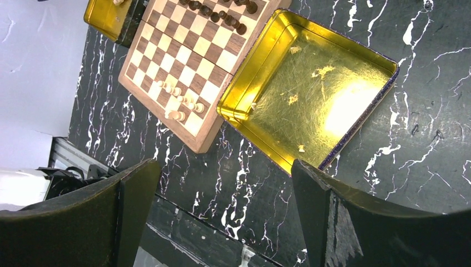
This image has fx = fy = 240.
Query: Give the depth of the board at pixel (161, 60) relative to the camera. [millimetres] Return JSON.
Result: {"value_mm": 467}
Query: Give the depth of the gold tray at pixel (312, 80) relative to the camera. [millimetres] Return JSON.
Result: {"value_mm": 334}
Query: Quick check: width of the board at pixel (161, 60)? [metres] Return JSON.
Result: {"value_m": 0.142}
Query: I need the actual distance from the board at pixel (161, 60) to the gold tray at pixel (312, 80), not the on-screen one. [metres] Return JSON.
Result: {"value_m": 0.293}
